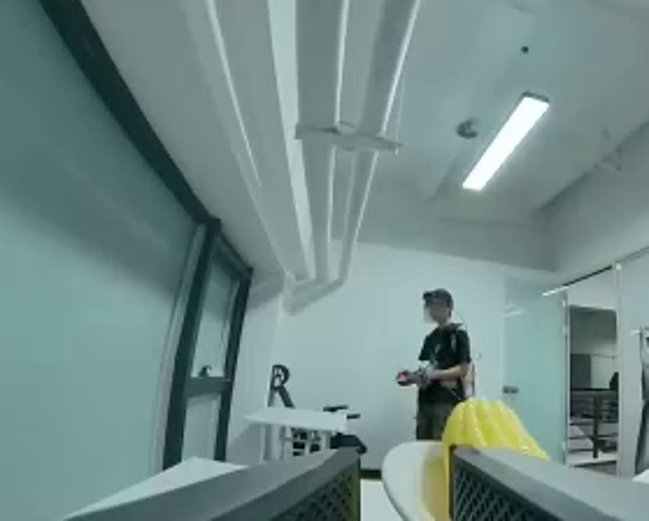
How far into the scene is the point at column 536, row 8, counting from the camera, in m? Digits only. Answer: 1.49
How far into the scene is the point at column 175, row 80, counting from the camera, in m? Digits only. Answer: 0.89
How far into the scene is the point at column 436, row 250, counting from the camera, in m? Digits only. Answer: 3.50
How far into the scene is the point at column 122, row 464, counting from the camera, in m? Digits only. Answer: 1.18
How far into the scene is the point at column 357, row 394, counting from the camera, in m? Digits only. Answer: 3.09
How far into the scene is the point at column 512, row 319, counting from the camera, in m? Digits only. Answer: 3.24
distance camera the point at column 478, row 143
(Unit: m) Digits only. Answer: 2.83
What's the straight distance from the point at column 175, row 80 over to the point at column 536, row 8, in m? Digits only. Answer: 1.87
